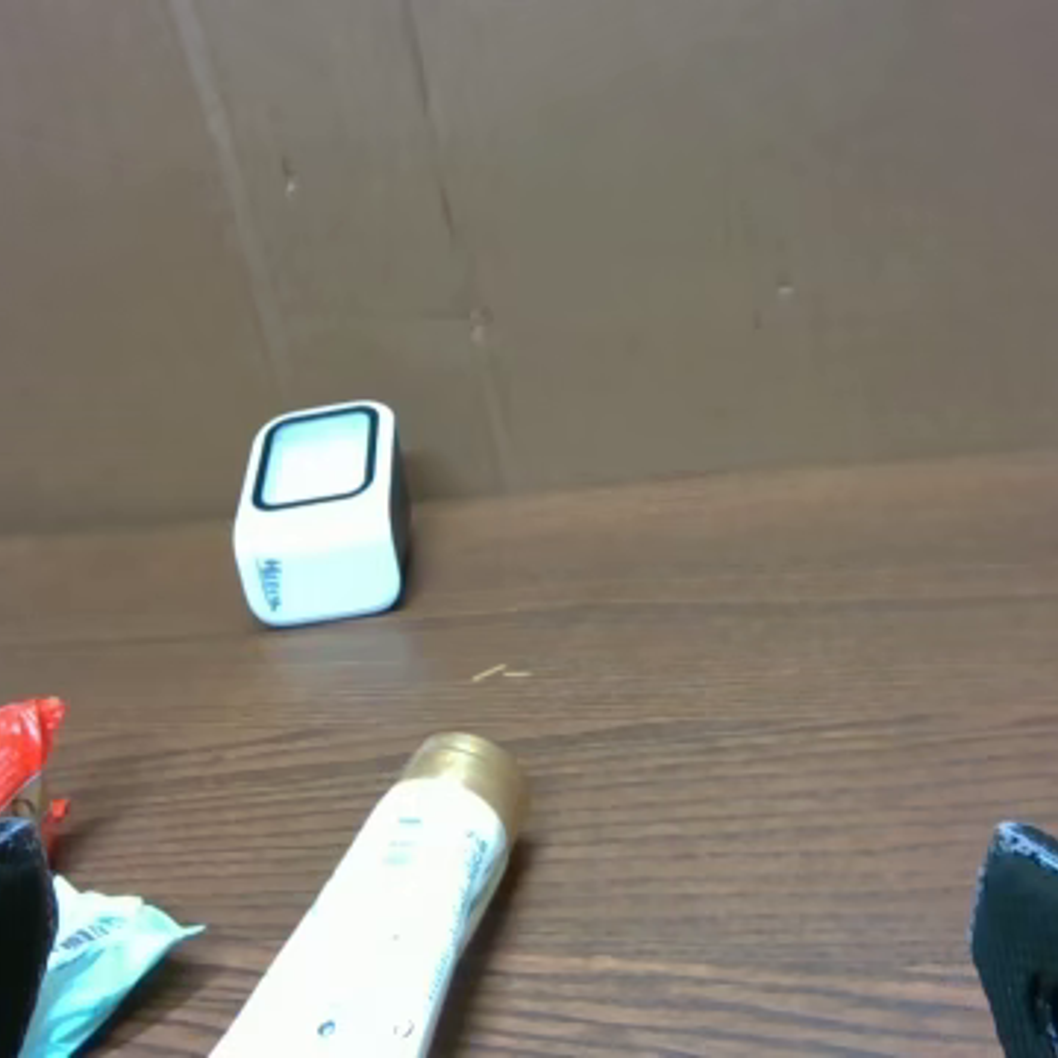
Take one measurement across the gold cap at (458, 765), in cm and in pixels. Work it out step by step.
Actual size ≈ 4.3 cm
Edge pixels: (420, 745), (524, 801)
Apparent size = √((524 − 420)² + (801 − 745)²) = 118 px
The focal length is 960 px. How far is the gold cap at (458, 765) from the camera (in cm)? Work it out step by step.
Depth = focal length × actual size ÷ apparent size = 960 × 4.3 ÷ 118 = 35.0 cm
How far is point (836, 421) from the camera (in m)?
0.59
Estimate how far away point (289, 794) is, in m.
0.41
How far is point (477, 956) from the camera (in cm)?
31.3
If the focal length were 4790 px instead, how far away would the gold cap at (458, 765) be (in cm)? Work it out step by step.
Depth = focal length × actual size ÷ apparent size = 4790 × 4.3 ÷ 118 = 174.6 cm
